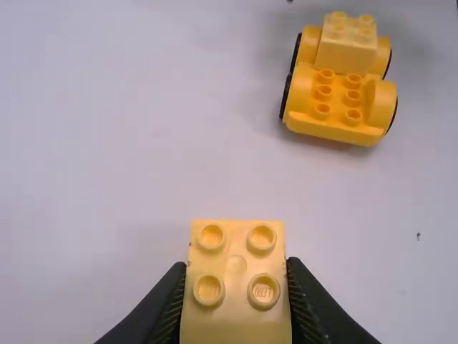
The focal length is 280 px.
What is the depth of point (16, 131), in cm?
16.3
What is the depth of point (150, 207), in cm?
13.7
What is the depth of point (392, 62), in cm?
21.1
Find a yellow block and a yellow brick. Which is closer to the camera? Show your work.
Yellow block: at (236, 302), depth ≈ 8.0 cm
Yellow brick: at (348, 42), depth ≈ 15.5 cm
Comparison: 8.0 < 15.5
Answer: yellow block
